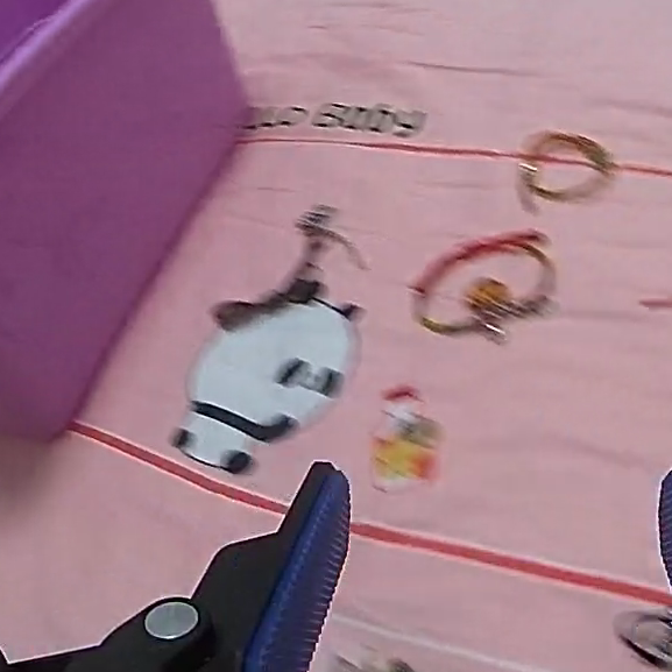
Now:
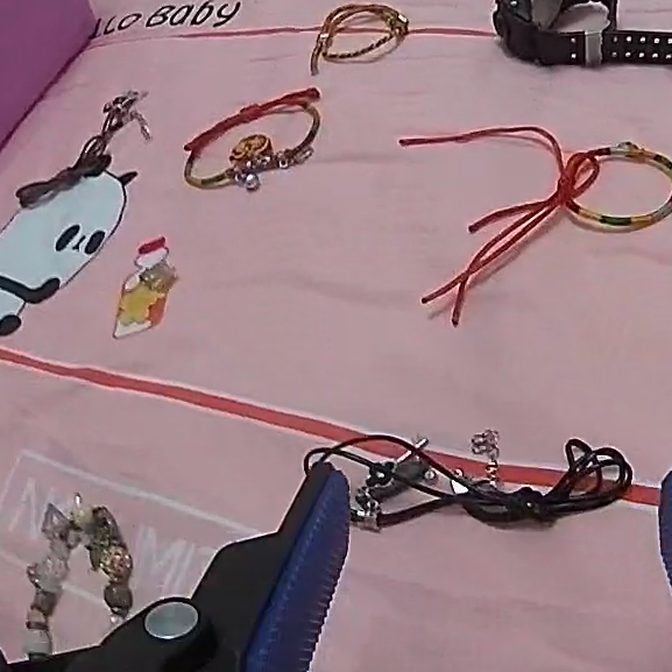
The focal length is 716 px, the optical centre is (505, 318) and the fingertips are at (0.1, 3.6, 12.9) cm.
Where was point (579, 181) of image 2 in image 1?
out of view
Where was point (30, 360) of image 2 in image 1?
[279, 506]
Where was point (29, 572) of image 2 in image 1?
out of view
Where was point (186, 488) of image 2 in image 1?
[497, 644]
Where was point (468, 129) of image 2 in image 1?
out of view
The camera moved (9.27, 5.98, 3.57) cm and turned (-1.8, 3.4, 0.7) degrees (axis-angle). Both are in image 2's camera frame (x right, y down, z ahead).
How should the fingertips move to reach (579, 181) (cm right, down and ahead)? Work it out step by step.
Match in image 1: out of view, so can't triangulate
Estimated depth ≈ 29.0 cm
Right of the camera = (x - centre x) × depth / focal length = (579 - 505) × 29.0 / 716 = 3.0 cm
Down from the camera = (y - centre y) × depth / focal length = (181 - 318) × 29.0 / 716 = -5.5 cm
From the fingertips = (right, down, depth) - fingertips = (3.0, -5.5, 29.0) - (0.1, 3.6, 12.9) = (2.9, -9.1, 16.1) cm
Would closing now pinch that exact spot? no
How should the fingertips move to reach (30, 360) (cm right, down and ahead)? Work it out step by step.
Match in image 1: (279, 506)
Lens distortion: too large to triangulate
Estimated depth ≈ 27.2 cm
Right of the camera ≈ -21.5 cm
Down from the camera ≈ 1.9 cm
From the fingertips = (right, down, depth) - fingertips = (-21.5, 1.9, 27.2) - (0.1, 3.6, 12.9) = (-21.6, -1.7, 14.3) cm
Would closing now pinch that exact spot? no
